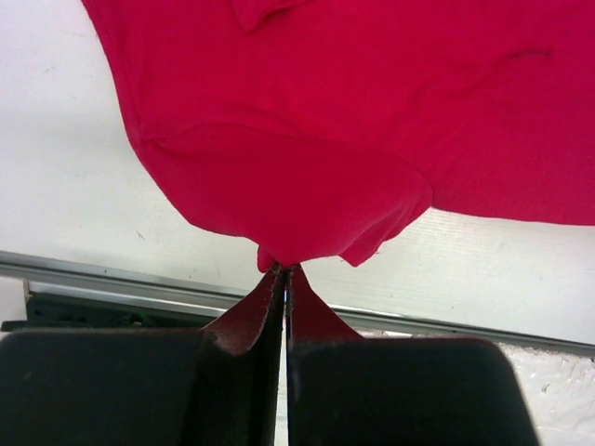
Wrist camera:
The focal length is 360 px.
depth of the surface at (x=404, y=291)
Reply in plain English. I'd say 0.320 meters.
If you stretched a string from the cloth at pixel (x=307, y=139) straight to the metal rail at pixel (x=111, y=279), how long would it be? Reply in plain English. approx 0.212 meters
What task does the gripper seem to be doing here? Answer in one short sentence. It seems to be handling or folding a red cloth on a white surface.
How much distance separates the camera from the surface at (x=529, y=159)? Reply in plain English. About 0.274 meters.
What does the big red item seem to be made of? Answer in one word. Fabric
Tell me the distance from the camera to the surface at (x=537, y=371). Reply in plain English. Roughly 0.342 meters.
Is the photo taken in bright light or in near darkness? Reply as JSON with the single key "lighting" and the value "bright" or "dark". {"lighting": "bright"}
